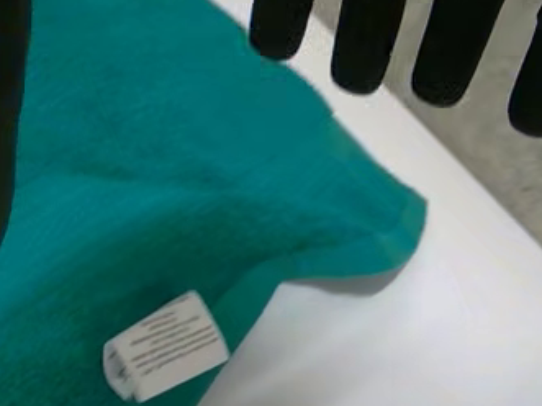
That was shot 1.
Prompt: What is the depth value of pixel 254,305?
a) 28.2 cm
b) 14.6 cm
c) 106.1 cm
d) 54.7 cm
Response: a

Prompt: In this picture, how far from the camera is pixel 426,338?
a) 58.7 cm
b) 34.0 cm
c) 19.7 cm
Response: b

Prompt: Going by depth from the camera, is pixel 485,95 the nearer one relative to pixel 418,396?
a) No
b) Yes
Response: a

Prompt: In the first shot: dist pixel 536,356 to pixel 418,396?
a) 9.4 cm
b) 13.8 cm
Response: b

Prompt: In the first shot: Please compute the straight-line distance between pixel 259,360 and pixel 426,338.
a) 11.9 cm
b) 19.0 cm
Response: a

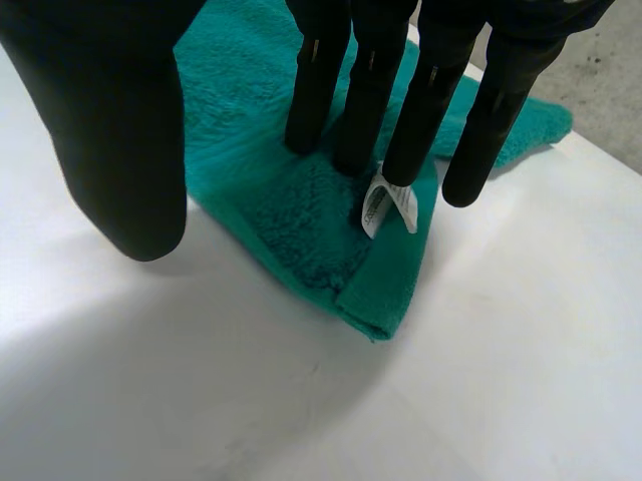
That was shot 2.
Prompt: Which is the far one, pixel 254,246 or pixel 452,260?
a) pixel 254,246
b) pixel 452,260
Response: b

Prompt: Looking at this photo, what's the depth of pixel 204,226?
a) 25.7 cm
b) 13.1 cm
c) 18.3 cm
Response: b

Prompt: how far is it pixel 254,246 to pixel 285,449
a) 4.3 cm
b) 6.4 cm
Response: b

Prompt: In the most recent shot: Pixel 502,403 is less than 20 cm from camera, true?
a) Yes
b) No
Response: a

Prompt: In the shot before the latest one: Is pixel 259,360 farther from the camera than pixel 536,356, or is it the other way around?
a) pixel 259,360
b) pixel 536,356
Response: b

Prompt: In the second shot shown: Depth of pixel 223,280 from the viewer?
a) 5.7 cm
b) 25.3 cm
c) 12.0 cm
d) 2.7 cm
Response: c

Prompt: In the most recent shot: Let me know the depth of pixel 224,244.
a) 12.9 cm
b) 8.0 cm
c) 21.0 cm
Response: a

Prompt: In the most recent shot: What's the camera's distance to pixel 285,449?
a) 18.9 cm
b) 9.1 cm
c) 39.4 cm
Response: b

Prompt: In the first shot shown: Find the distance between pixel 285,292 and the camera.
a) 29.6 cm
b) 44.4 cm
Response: a

